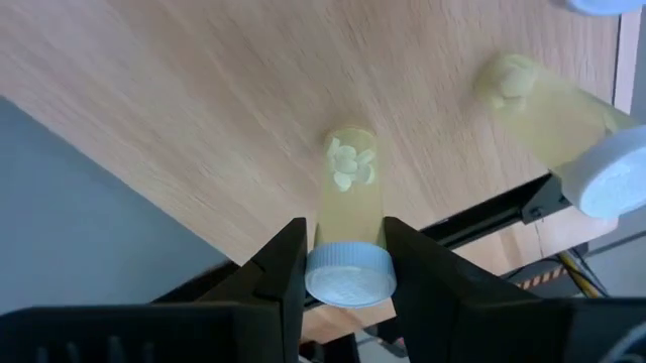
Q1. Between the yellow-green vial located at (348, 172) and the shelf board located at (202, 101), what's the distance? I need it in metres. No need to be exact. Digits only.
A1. 0.06

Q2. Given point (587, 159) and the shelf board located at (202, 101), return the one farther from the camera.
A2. shelf board located at (202, 101)

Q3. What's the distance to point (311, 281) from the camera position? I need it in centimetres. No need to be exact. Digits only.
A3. 9

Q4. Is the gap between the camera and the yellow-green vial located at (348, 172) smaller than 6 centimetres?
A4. no

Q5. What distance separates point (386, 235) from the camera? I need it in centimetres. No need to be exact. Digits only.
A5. 10

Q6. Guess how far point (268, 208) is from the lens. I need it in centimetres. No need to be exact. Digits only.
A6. 16

